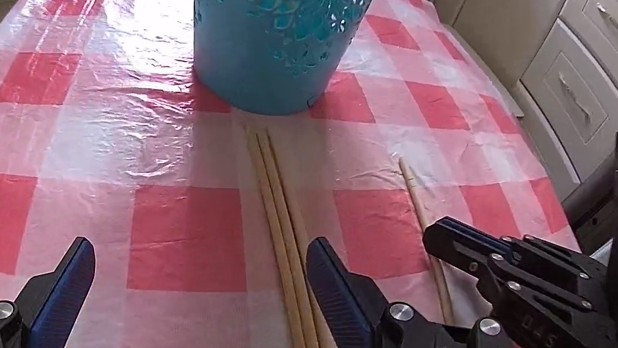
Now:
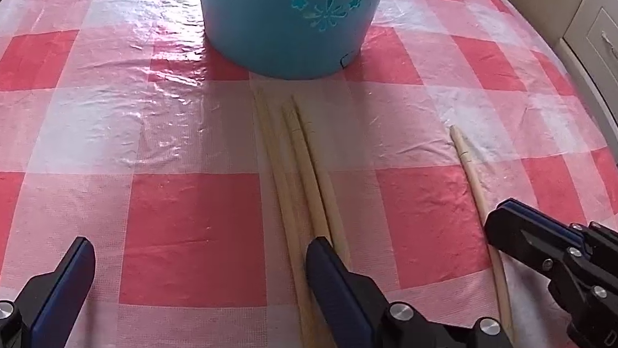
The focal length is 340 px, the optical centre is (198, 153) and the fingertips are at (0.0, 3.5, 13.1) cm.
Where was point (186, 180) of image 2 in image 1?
[180, 191]
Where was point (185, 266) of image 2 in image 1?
[181, 259]
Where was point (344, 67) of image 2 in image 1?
[310, 106]
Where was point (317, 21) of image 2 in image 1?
[292, 69]
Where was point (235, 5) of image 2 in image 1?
[228, 51]
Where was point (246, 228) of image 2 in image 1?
[229, 231]
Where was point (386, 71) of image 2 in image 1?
[345, 111]
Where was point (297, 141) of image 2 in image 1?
[269, 165]
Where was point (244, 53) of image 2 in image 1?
[229, 91]
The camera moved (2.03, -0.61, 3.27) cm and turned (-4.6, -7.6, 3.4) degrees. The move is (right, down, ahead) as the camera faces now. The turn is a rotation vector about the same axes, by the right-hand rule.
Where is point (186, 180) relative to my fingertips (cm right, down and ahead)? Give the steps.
In image 1: (180, 191)
Lens distortion: small
With the camera's turn undone = (180, 191) rotated by (4.6, 7.6, -3.4) degrees = (227, 163)
Parallax in x = 227 - 186 = 41 px
Pixels from centre = 227 - 198 = 29 px
Depth = (focal length * move right - pixels from centre * move ahead) / parallax = (340 * 2.03 - 29 * 3.27) / 41 = (690.2 - 94.83) / 41 = 595.37 / 41 = 14.5 cm
Right of the camera = (x - centre x) * depth / focal length = (186 - 198) * 14.5 / 340 = -0.5 cm
Down from the camera = (y - centre y) * depth / focal length = (180 - 153) * 14.5 / 340 = 1.2 cm
From the fingertips = (right, down, depth) - fingertips = (-0.5, 1.2, 14.5) - (0.0, 3.5, 13.1) = (-0.5, -2.3, 1.4) cm
If I closed now, would that point be between the fingertips? no
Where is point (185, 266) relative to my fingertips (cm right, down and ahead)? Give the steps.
In image 1: (181, 259)
Lens distortion: small
With the camera's turn undone = (181, 259) rotated by (4.6, 7.6, -3.4) degrees = (231, 229)
Parallax in x = 231 - 185 = 46 px
Pixels from centre = 231 - 198 = 33 px
Depth = (focal length * move right - pixels from centre * move ahead) / parallax = (340 * 2.03 - 33 * 3.27) / 46 = (690.2 - 107.91) / 46 = 582.29 / 46 = 12.7 cm
Right of the camera ~ -0.5 cm
Down from the camera ~ 4.4 cm
From the fingertips = (right, down, depth) - fingertips = (-0.5, 4.4, 12.7) - (0.0, 3.5, 13.1) = (-0.5, 0.9, -0.4) cm
If I closed now, would that point be between the fingertips? yes
